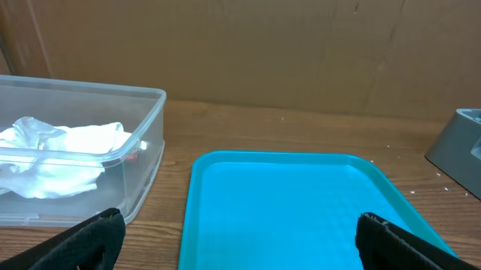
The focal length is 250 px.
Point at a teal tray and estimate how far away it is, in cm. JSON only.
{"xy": [278, 203], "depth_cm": 33.7}
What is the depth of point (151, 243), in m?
0.270
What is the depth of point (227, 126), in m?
0.520
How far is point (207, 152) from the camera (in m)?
0.429
